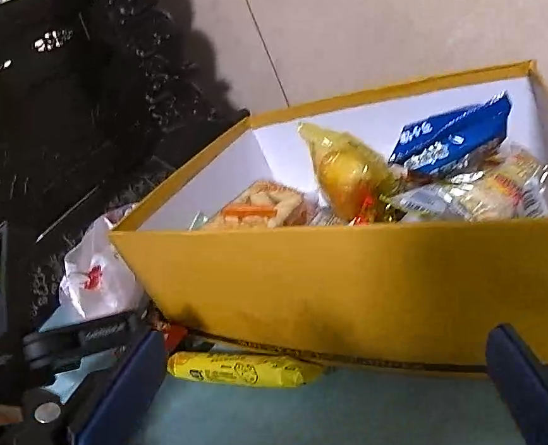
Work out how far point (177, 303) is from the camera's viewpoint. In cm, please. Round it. 30 centimeters.
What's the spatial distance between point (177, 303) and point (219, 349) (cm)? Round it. 5 centimeters.
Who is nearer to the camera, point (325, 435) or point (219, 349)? Point (325, 435).
